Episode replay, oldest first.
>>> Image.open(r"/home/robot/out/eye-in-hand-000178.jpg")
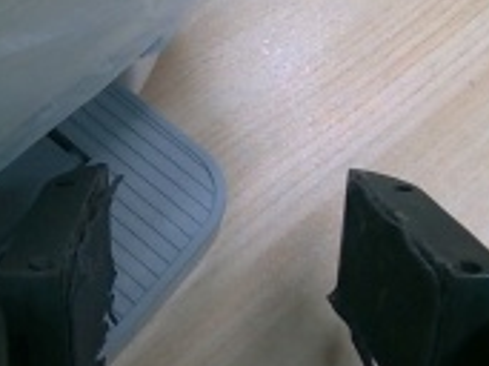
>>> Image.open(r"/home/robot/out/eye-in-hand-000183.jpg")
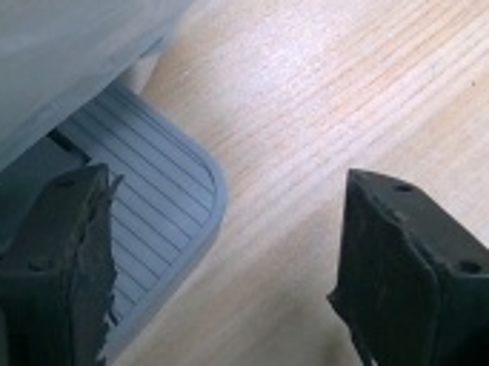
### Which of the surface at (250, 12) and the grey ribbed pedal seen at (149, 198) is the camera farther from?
the surface at (250, 12)

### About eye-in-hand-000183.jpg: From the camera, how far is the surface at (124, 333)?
0.118 m

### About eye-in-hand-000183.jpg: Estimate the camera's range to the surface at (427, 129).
0.153 m

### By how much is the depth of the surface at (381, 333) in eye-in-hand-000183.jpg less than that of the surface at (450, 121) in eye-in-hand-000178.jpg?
0.067 m

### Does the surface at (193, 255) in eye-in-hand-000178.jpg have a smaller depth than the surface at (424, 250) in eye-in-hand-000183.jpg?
no

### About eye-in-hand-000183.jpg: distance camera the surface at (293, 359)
0.127 m

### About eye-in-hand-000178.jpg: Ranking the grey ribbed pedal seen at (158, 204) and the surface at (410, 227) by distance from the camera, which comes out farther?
the grey ribbed pedal seen at (158, 204)

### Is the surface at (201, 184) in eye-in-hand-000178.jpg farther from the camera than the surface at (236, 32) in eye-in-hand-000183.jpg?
no

